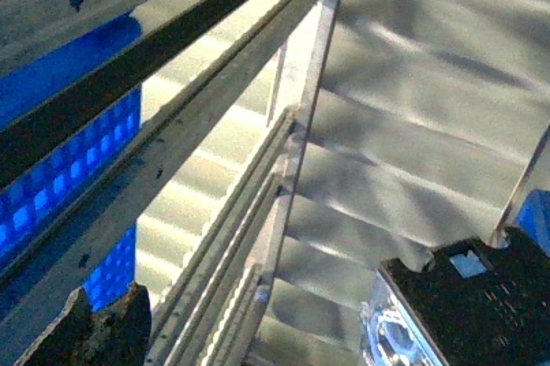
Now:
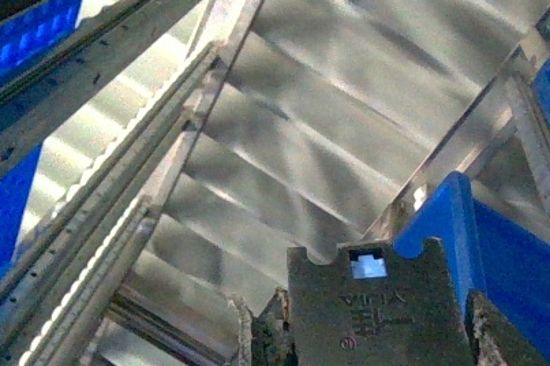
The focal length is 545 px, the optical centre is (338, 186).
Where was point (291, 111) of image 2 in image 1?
[376, 156]
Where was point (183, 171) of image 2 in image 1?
[285, 234]
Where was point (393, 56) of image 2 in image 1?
[465, 81]
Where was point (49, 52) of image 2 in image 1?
[115, 159]
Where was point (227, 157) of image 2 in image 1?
[324, 213]
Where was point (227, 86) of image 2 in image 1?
[309, 146]
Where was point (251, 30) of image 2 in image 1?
[321, 88]
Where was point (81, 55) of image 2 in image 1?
[141, 156]
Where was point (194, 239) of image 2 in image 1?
[310, 298]
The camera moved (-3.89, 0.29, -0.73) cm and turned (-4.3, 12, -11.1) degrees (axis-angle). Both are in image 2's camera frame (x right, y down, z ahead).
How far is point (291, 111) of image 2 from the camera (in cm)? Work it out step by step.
Same point in image 1: (376, 156)
Lens distortion: small
With the camera's turn undone = (376, 156) rotated by (4.3, -12, 11.1) degrees = (271, 111)
Shift in x = 271 - 291 = -20 px
Pixels from centre = 271 - 338 = -67 px
Depth = (focal length × move right - pixels from centre × move ahead) / shift = (545 × (-3.89) - (-67) × (-0.73)) / (-20) = (-2120.05 - 48.91) / (-20) = -2168.96 / (-20) = 108.4 cm
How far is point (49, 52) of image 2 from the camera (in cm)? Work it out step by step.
Same point in image 1: (115, 159)
Lens distortion: small
With the camera's turn undone = (115, 159) rotated by (4.3, -12, 11.1) degrees = (-20, 52)
Shift in x = -20 - 49 = -69 px
Pixels from centre = -20 - 338 = -358 px
Depth = (focal length × move right - pixels from centre × move ahead) / shift = (545 × (-3.89) - (-358) × (-0.73)) / (-69) = (-2120.05 - 261.34) / (-69) = -2381.39 / (-69) = 34.5 cm
